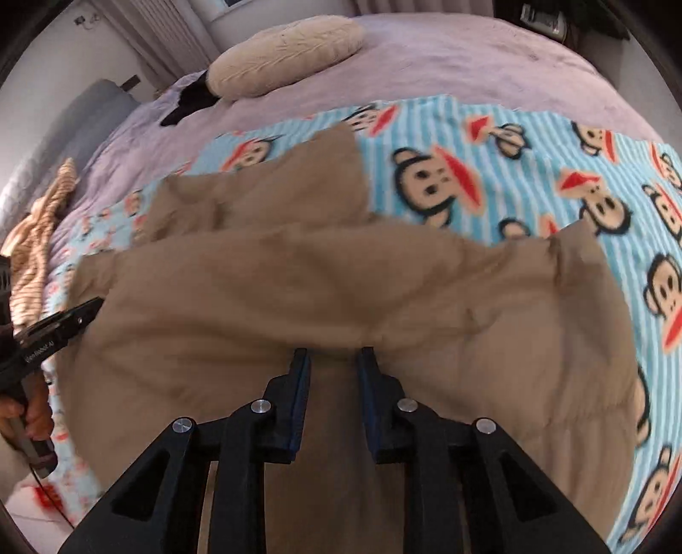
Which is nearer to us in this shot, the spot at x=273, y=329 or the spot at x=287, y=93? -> the spot at x=273, y=329
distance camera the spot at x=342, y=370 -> 12.1 centimetres
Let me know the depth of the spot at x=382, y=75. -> 29.4 centimetres
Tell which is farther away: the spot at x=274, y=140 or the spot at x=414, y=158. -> the spot at x=274, y=140
